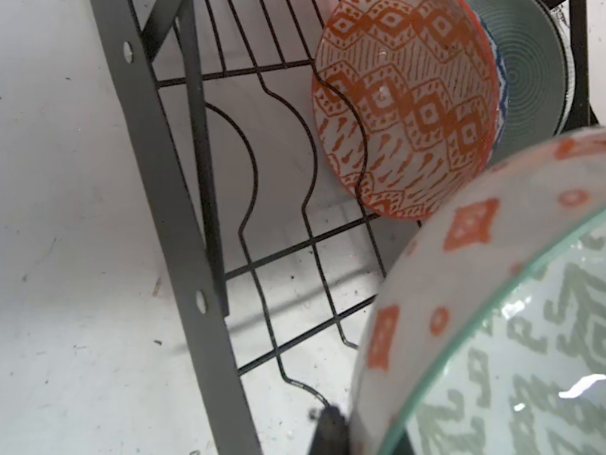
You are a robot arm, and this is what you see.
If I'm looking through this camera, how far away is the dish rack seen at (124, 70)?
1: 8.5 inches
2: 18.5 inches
1
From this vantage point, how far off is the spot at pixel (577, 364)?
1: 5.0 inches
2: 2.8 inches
1
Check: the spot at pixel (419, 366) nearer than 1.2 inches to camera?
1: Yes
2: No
2
